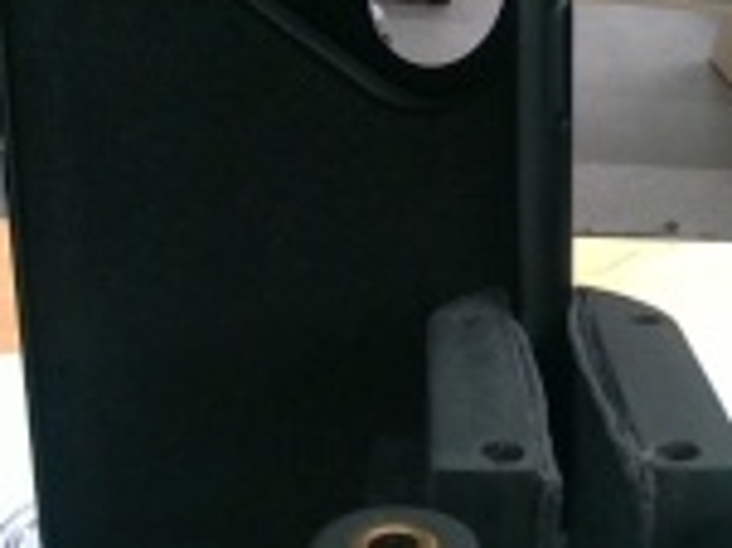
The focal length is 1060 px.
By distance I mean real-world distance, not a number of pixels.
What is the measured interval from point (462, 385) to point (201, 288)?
1.72 inches

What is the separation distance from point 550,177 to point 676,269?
34.2 cm

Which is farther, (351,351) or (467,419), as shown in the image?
(351,351)

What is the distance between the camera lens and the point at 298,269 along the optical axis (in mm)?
116

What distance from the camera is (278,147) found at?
11.0 cm

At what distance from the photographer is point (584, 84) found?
1.952 m

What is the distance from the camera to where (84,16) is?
0.348 feet

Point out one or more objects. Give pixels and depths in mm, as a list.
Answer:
- case (230, 269): 117 mm

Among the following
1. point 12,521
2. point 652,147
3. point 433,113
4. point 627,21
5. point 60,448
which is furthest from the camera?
point 627,21

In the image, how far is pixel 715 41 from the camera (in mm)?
2073

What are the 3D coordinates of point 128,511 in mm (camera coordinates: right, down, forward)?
(-29, 29, 129)

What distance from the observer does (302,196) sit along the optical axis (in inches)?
4.39

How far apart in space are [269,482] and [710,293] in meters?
0.312

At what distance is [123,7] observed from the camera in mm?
106

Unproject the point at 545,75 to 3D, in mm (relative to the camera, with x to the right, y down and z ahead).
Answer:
(15, -16, 87)

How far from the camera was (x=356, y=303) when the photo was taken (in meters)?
0.117

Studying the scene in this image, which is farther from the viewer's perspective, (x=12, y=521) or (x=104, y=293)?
(x=12, y=521)

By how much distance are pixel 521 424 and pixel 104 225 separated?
0.058 m
